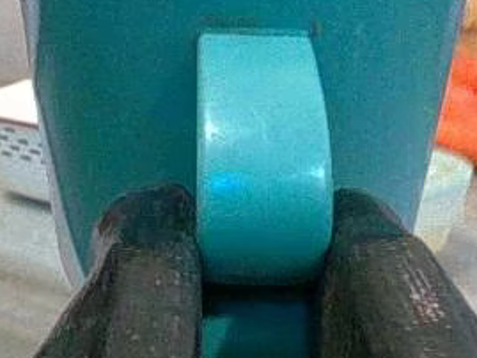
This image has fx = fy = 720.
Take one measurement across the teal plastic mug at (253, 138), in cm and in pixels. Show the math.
True size ~ 6.9 cm
Endpoints: (40, 113), (427, 159)
Apparent size = sqrt((427 - 40)**2 + (159 - 113)**2) = 390 px
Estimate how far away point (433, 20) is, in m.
0.107
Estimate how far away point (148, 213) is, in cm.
8.6
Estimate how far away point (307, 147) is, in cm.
8.0
